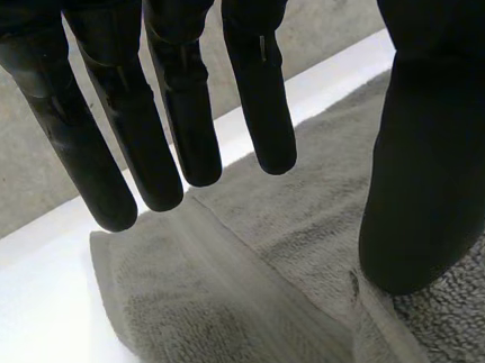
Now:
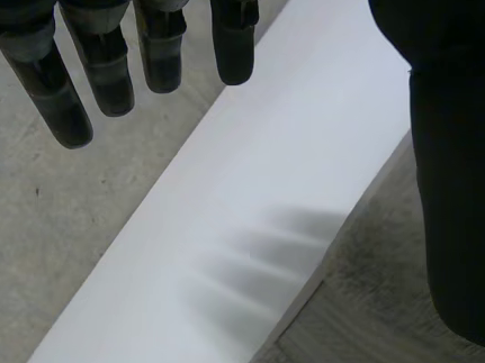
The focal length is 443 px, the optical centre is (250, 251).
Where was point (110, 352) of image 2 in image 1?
[89, 229]
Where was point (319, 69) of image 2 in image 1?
[318, 105]
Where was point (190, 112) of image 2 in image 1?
[229, 100]
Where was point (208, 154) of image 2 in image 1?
[223, 133]
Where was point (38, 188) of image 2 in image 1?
[93, 103]
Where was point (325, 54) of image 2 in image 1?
[329, 97]
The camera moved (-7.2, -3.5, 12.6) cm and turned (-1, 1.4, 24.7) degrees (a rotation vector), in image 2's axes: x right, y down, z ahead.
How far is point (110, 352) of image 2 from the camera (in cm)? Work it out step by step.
Same point in image 1: (89, 229)
Lens distortion: small
Without the rotation = (89, 229) rotated by (1, -1.4, -24.7) degrees = (81, 293)
Disparity in y = 293 - 352 = -59 px
Pixels from centre = 293 - 251 = 42 px
Depth = (focal length * move down - pixels from centre * move ahead) / disparity = (443 * (-3.5) - 42 * 12.6) / (-59) = (-1550.5 - 529.2) / (-59) = -2079.7 / (-59) = 35.2 cm
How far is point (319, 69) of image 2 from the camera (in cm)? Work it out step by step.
Same point in image 1: (318, 105)
Lens distortion: small
Without the rotation = (318, 105) rotated by (1, -1.4, -24.7) degrees = (239, 84)
Disparity in x = 239 - 319 = -80 px
Pixels from centre = 239 - 250 = -11 px
Depth = (focal length * move right - pixels from centre * move ahead) / disparity = (443 * (-7.2) - (-11) * 12.6) / (-80) = (-3189.6 - (-138.6)) / (-80) = -3051 / (-80) = 38.1 cm
